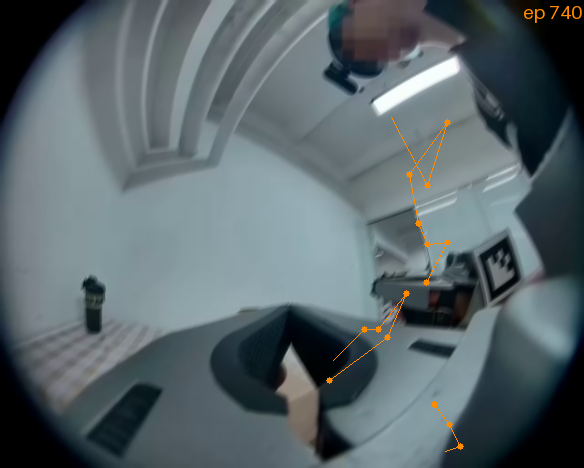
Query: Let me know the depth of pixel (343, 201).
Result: About 2.25m
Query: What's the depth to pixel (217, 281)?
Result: About 0.74m
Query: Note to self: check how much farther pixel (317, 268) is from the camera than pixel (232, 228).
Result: About 0.43m
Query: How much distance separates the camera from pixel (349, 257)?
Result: About 1.82m
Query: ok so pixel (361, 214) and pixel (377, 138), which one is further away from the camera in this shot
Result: Pixel (361, 214)
